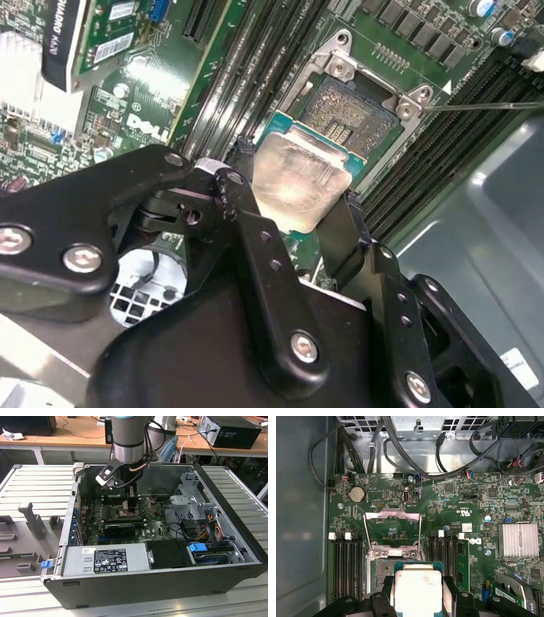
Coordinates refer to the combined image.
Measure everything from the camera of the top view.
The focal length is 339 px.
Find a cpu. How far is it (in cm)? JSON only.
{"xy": [302, 180], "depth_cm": 14.3}
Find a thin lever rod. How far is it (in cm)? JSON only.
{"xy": [485, 105], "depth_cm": 18.5}
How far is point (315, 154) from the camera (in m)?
0.137
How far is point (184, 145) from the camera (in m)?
0.201
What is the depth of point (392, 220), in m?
0.236
